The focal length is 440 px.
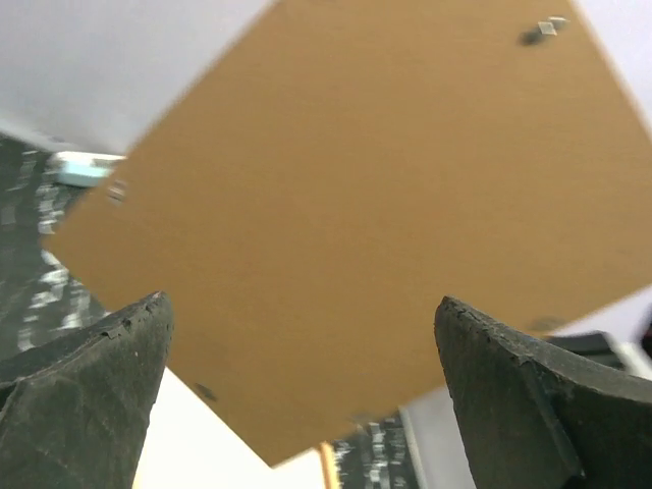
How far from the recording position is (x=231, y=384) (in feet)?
1.275

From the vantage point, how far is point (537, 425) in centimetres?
8.4

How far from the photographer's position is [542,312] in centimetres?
31.9

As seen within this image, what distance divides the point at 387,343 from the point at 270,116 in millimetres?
195

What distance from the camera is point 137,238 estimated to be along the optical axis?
0.344 meters

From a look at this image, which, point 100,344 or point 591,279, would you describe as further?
point 591,279

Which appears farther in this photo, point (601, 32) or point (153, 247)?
point (601, 32)

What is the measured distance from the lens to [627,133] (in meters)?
0.275

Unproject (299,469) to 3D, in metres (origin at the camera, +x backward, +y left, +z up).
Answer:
(-0.670, 0.042, -0.346)

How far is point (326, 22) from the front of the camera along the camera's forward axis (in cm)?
27.3

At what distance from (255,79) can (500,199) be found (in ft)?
0.594

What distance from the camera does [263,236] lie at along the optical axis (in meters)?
0.331

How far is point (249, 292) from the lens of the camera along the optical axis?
1.154ft

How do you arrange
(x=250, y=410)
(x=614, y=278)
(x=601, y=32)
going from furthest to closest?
(x=601, y=32)
(x=250, y=410)
(x=614, y=278)

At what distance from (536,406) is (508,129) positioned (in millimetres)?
235

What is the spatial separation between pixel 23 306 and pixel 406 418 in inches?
29.78

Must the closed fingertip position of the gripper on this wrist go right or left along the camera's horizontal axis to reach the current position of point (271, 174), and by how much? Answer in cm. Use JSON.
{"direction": "left", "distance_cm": 3.1}

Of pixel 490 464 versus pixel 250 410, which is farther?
pixel 250 410

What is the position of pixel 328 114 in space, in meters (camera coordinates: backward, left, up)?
(-0.292, -0.001, 0.086)

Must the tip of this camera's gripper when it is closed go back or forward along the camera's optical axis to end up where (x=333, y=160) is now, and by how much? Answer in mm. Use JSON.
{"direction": "forward", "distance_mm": 154}

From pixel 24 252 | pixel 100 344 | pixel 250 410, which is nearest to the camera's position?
pixel 100 344

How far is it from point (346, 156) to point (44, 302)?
0.432m

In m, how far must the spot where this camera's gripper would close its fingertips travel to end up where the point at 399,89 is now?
0.185

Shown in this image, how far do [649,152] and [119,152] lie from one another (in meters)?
0.667

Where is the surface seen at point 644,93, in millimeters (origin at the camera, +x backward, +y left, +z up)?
(-746, -529, 252)

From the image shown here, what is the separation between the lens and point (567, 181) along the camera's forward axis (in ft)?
0.947

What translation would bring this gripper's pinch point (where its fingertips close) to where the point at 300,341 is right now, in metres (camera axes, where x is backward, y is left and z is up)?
(-0.214, 0.014, -0.061)
